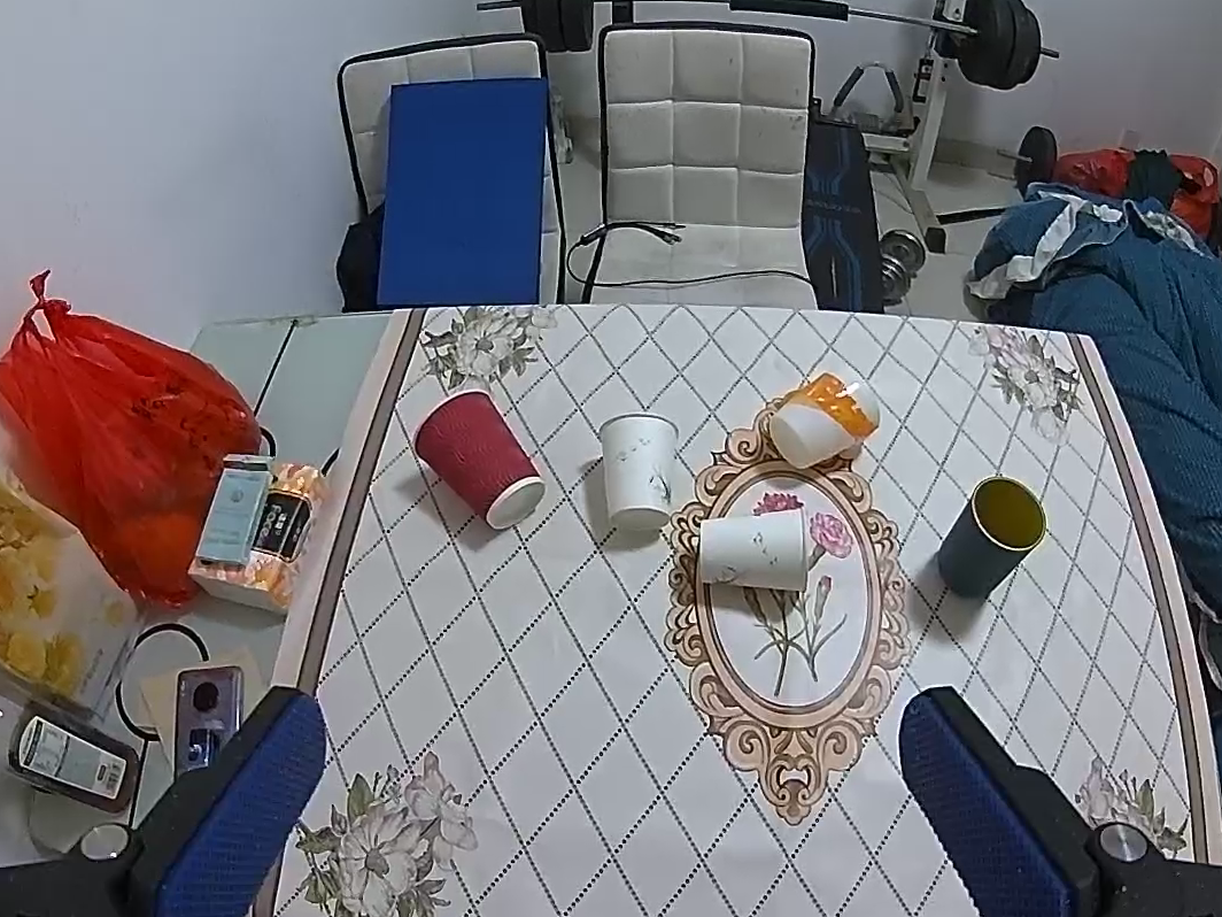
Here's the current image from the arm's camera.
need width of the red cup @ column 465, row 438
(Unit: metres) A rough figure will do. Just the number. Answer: 0.08
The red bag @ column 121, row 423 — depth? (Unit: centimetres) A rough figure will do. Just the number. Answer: 55
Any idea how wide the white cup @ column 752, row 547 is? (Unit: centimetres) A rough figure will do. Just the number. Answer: 6
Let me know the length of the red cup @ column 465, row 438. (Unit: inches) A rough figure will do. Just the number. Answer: 5
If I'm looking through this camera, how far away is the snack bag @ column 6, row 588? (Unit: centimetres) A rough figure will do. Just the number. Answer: 43
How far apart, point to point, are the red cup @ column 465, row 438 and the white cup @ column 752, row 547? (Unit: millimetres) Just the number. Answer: 273
